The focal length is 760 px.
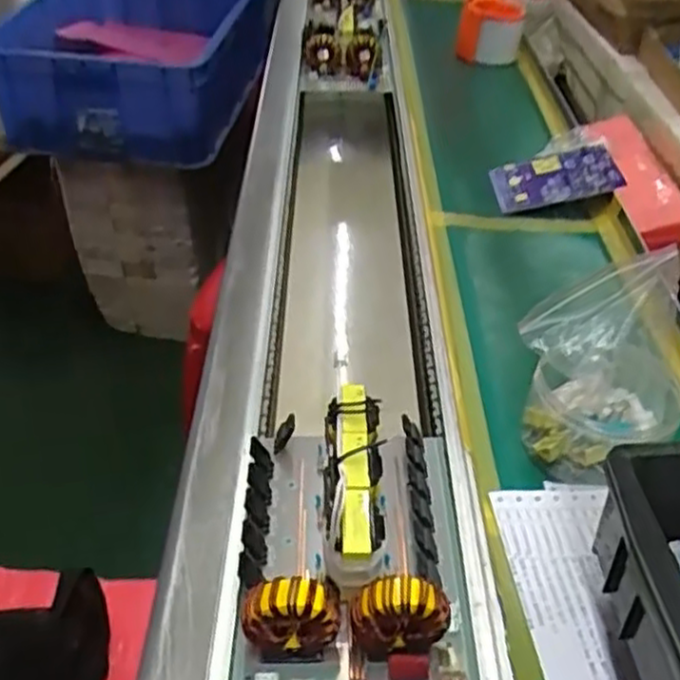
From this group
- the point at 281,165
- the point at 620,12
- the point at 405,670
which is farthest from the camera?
the point at 620,12

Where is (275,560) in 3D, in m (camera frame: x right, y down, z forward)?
(-0.040, 0.137, 0.463)

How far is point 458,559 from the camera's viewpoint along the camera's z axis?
464mm

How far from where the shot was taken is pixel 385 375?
3.201ft

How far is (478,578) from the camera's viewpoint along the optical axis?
1.450 feet

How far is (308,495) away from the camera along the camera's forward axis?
494mm

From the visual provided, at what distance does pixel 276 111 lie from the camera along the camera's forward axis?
976 millimetres

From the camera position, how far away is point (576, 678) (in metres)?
0.388

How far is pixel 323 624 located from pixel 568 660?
133 millimetres

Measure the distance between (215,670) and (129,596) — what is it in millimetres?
364

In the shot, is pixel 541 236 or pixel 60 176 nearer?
pixel 541 236

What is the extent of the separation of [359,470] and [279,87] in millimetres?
737

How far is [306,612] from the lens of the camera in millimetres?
388

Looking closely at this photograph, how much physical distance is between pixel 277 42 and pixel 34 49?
0.418 meters

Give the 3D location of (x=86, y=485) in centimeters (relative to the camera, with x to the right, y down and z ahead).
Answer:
(-71.2, 40.9, 211.3)

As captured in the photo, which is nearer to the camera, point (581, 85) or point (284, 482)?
point (284, 482)

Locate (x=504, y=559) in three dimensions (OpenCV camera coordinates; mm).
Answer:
(97, 130, 439)

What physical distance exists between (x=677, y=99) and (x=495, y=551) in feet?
2.153

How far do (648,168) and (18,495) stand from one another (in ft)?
6.036

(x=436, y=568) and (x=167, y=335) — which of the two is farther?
(x=167, y=335)

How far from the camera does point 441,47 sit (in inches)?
46.76

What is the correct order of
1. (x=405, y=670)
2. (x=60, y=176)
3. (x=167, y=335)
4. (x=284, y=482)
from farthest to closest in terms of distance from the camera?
(x=167, y=335) → (x=60, y=176) → (x=284, y=482) → (x=405, y=670)

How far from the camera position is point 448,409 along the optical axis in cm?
56.1
